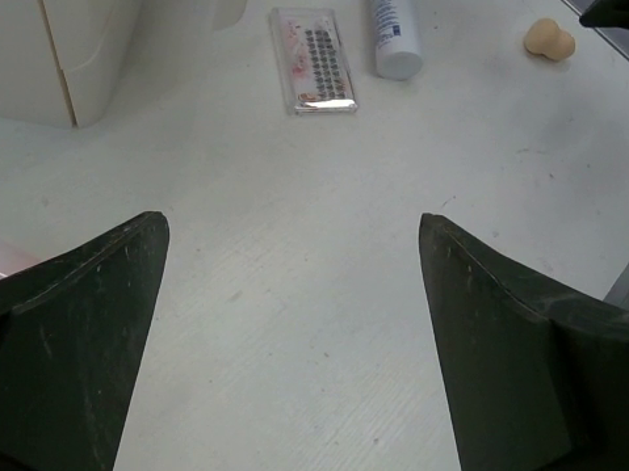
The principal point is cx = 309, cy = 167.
(1) Output the position of the white bottle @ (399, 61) minus the position of the fingertips, along camera axes x right, y down, z forward, in inches.
Solution: (3.6, -4.6, 13.2)
